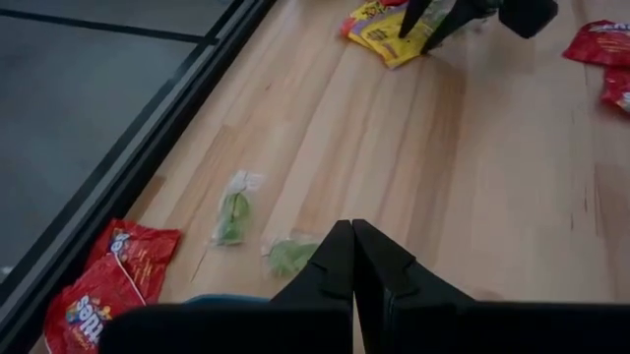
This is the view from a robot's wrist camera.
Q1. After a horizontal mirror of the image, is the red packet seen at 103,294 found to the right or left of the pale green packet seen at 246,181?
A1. Right

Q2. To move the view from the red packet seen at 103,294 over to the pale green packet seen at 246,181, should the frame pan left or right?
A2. Right

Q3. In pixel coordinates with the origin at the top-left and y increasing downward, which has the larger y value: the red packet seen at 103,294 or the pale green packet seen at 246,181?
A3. The red packet

